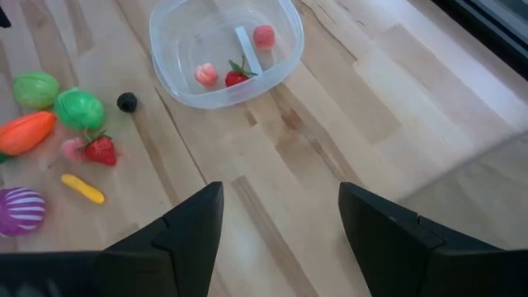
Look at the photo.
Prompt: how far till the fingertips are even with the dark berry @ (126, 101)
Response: 23.5 cm ahead.

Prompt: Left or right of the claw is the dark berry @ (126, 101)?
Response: From what I can see, left.

